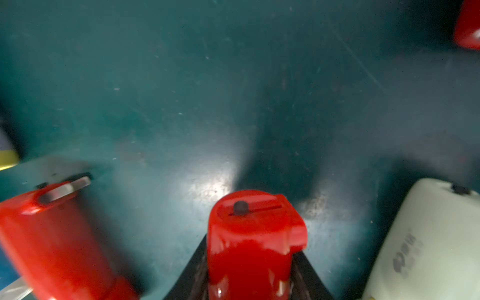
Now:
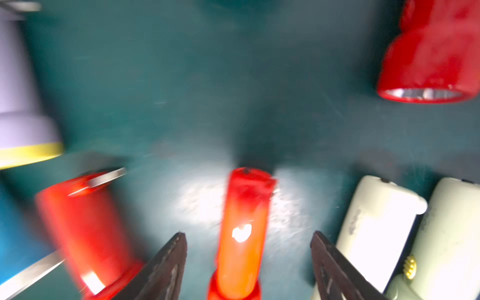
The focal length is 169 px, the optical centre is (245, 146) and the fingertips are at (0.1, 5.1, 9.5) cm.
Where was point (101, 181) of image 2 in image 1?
[59, 194]
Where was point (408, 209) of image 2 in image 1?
out of view
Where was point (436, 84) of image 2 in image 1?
out of view
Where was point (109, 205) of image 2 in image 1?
[77, 218]
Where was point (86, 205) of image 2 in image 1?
[43, 224]
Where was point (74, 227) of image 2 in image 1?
[30, 251]
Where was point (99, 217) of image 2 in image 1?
[62, 235]
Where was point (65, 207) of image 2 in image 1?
[14, 228]
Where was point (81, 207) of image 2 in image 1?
[36, 227]
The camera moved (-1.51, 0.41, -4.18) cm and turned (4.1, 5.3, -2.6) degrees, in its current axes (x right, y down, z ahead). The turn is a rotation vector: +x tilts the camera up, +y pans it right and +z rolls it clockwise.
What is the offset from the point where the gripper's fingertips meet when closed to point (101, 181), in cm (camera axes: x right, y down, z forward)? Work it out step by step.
Same point in image 1: (59, 194)
Lens distortion: small
Corrected for the turn = (59, 194) rotated by (-4.1, -5.3, 2.6) degrees = (12, 204)
Shift in x = 12 − 101 = -89 px
Pixels from centre = 12 − 245 = -233 px
Depth = (focal length × move right − pixels from centre × move ahead) ÷ shift = (169 × (-1.51) − (-233) × (-4.18)) ÷ (-89) = (-255.19 − 973.94) ÷ (-89) = -1229.13 ÷ (-89) = 13.8 cm
Right of the camera ≈ -11.8 cm
Down from the camera ≈ 2.7 cm
From the fingertips = (right, down, depth) − fingertips = (-11.8, 2.7, 13.8) − (0.1, 5.1, 9.5) = (-11.9, -2.4, 4.3) cm
If I closed now, would that point be between the fingertips? no
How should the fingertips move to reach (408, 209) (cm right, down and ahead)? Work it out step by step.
Same point in image 1: out of view, so can't triangulate
Depth by eye ≈ 10.9 cm
Right of the camera ≈ 10.6 cm
Down from the camera ≈ 3.8 cm
From the fingertips = (right, down, depth) − fingertips = (10.6, 3.8, 10.9) − (0.1, 5.1, 9.5) = (10.5, -1.3, 1.4) cm
If I closed now, would that point be between the fingertips? no
